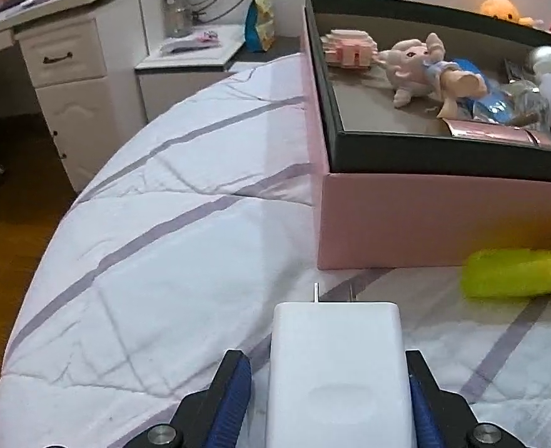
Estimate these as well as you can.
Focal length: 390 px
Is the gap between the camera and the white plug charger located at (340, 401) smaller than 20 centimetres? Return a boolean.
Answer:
true
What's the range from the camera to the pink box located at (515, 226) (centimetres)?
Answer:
13 centimetres
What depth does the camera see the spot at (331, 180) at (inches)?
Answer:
5 inches
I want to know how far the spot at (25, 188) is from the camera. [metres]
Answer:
1.39 metres
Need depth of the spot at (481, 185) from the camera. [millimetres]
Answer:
115 millimetres
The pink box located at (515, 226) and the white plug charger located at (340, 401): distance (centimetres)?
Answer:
10 centimetres
